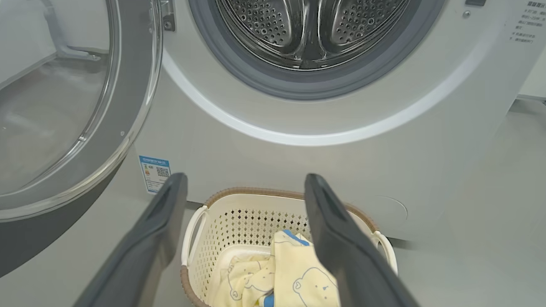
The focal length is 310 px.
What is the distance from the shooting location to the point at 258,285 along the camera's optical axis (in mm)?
471

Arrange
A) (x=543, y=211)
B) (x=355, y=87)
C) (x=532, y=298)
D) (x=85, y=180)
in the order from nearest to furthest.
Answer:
(x=85, y=180)
(x=355, y=87)
(x=532, y=298)
(x=543, y=211)

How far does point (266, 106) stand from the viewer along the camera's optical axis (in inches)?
19.81

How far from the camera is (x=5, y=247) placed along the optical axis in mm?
279

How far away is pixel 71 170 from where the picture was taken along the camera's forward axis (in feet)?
0.918

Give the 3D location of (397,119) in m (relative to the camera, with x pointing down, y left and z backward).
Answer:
(-0.051, -0.184, -0.471)

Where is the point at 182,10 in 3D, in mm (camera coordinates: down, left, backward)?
(-202, 128, -413)

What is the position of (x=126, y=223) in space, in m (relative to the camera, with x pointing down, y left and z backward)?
(0.148, 0.311, -0.632)

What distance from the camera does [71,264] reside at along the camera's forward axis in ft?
1.814

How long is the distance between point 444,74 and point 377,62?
89mm

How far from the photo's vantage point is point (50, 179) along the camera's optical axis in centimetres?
27.2

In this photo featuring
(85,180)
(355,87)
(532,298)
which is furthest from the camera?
(532,298)

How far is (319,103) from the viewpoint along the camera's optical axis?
0.488m

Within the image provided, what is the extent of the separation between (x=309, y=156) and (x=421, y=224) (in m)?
0.257

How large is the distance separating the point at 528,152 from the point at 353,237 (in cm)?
113.3

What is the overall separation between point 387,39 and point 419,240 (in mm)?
449

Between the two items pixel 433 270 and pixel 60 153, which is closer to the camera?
pixel 60 153

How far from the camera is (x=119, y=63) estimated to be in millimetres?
329

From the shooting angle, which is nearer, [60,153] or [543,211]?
[60,153]

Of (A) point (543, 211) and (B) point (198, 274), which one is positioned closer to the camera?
(B) point (198, 274)

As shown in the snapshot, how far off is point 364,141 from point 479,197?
48.1 cm

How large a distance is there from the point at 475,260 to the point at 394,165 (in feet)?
1.020

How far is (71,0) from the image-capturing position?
27.2 centimetres
